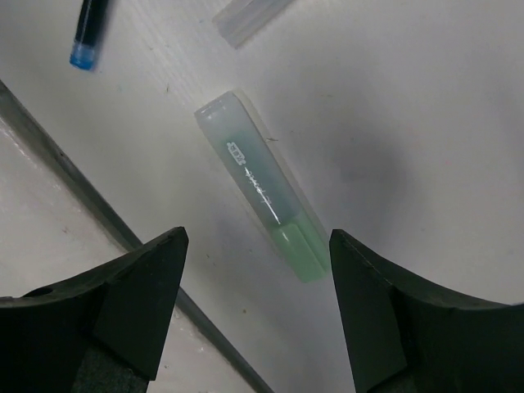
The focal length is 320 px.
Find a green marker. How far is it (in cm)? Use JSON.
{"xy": [224, 120], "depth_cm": 15.8}
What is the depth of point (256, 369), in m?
0.256
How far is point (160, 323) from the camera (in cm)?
11.6
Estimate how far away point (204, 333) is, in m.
0.240
